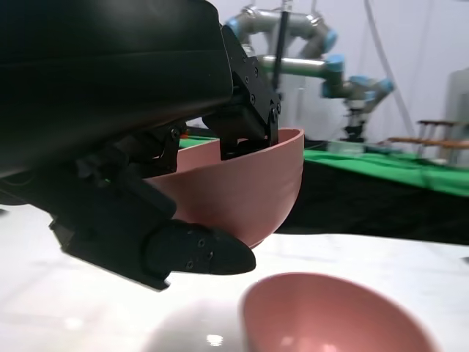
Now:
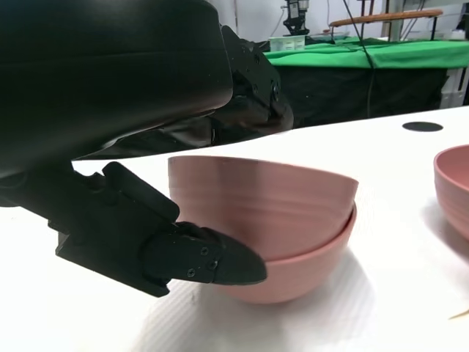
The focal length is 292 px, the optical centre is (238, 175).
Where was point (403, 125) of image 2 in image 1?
[461, 258]
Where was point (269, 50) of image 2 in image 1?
[325, 150]
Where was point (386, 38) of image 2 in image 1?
[443, 162]
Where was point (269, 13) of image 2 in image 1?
[329, 117]
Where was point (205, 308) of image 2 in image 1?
out of view
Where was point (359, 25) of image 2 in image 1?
[417, 145]
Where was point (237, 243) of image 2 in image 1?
on the gripper
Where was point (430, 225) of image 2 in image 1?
out of view
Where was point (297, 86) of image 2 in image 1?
[348, 190]
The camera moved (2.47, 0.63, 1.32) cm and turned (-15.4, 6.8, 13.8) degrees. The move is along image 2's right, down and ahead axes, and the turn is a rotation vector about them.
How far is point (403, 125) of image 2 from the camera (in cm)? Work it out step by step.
Match in image 1: (461, 258)
Lens distortion: small
Corrected for the turn = (461, 258) rotated by (15.4, -6.8, -13.8) degrees = (411, 129)
Parallax in x = 411 - 403 = 8 px, too small to triangulate
Depth by eye ≈ 49.4 cm
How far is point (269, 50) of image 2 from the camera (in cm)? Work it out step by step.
Match in image 1: (325, 150)
Lens distortion: small
Corrected for the turn = (325, 150) rotated by (15.4, -6.8, -13.8) degrees = (275, 52)
Parallax in x = 275 - 269 = 6 px, too small to triangulate
Depth by eye ≈ 100.5 cm
